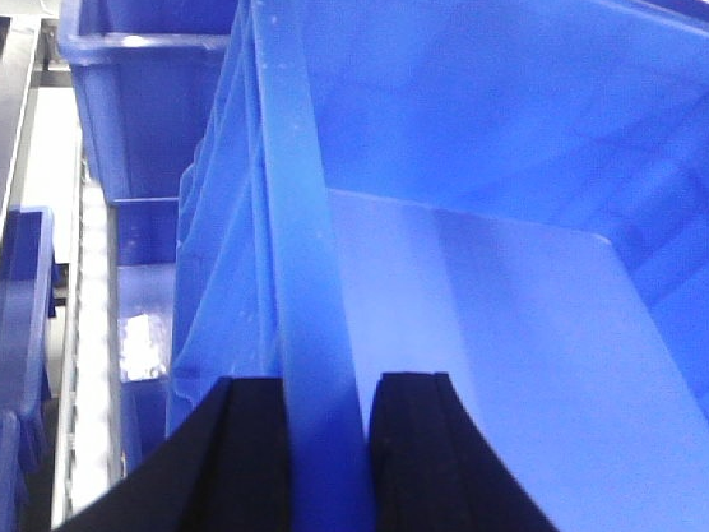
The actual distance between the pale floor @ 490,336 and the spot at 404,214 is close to 88 millimeters.
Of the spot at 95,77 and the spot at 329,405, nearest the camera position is the spot at 329,405.
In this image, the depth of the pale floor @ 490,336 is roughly 382 millimeters.
